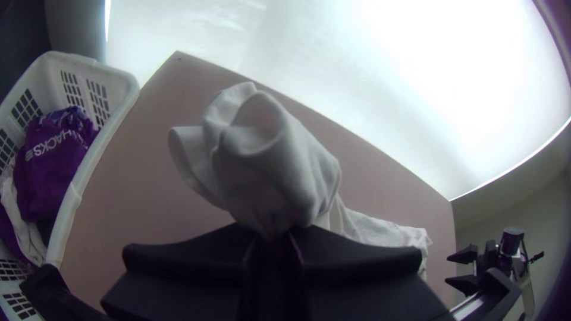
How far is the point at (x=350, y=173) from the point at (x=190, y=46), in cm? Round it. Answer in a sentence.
The segment joining the point at (x=350, y=173) and the point at (x=190, y=46) has a length of 53 centimetres.
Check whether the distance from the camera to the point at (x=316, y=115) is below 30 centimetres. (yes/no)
no
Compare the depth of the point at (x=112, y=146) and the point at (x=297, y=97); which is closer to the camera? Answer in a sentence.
Measured from the camera, the closer of the point at (x=112, y=146) and the point at (x=297, y=97) is the point at (x=112, y=146).
